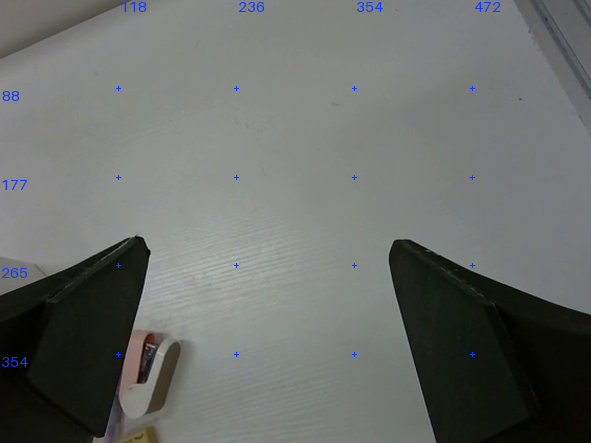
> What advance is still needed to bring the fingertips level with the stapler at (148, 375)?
~0.022 m
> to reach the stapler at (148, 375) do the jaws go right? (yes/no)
No
